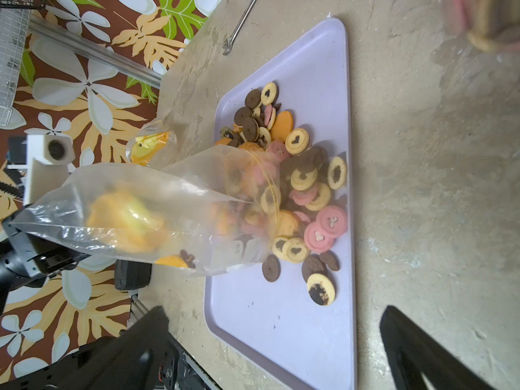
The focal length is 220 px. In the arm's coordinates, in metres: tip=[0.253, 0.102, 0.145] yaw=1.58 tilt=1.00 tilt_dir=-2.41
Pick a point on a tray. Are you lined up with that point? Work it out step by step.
Tray: at (296, 337)
Going straight down, the gripper lands at: (389, 284)
Offset right in the picture ≈ -0.104 m
Offset up in the picture ≈ -0.063 m
Picture right, in the arm's axes = (cos(yaw), sin(yaw)) = (cos(1.58), sin(1.58)) = (-0.009, 1.000)
Picture up, in the arm's axes = (-sin(yaw), cos(yaw)) = (-1.000, -0.009)
Move = offset right · picture right + offset up · picture up = -0.104 · (-0.009, 1.000) + (-0.063) · (-1.000, -0.009) = (0.064, -0.103) m
Goal = tip + move = (0.253, 0.102) + (0.064, -0.103) = (0.317, -0.001) m
Distance to move = √(0.064² + (-0.103)²) = 0.121 m
Lined up (within 0.02 m)? 0.121 ≥ 0.02, so no
